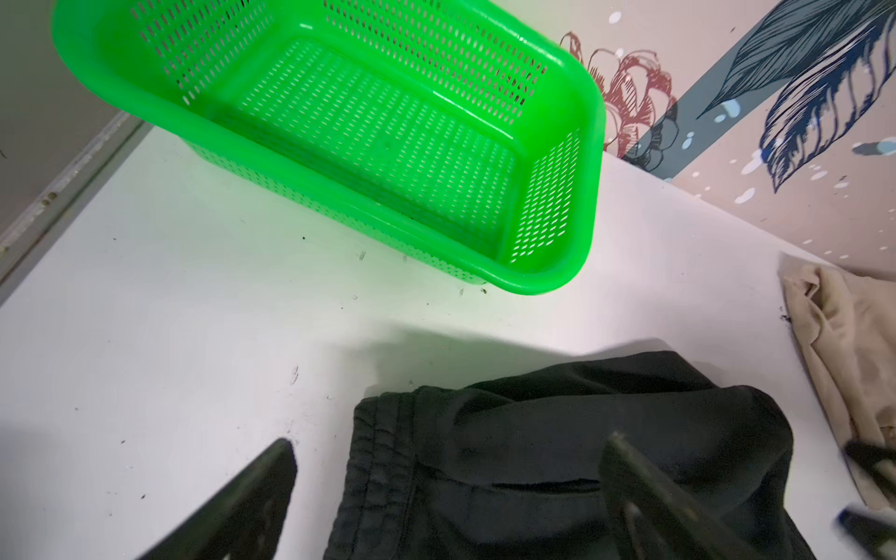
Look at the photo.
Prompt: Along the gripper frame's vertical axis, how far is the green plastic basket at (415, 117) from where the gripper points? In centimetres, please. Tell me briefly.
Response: It's 7.5 centimetres up in the gripper's frame.

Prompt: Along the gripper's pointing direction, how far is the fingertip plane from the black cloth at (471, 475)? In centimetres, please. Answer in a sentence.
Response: The along-axis distance from the fingertips to the black cloth at (471, 475) works out to 5.7 centimetres.

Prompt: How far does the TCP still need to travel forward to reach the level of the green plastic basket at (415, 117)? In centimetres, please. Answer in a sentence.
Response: Measured along the approach axis, the fingertips are short of the green plastic basket at (415, 117) by 33.5 centimetres.

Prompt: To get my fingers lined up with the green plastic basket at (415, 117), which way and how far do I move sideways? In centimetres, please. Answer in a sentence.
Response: Laterally, the green plastic basket at (415, 117) lies away from the gripper tips by 3.0 centimetres to the left.

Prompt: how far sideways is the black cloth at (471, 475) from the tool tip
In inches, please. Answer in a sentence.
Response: The arm's lateral step to align the jaws with the black cloth at (471, 475) is 0.6 inches to the right.

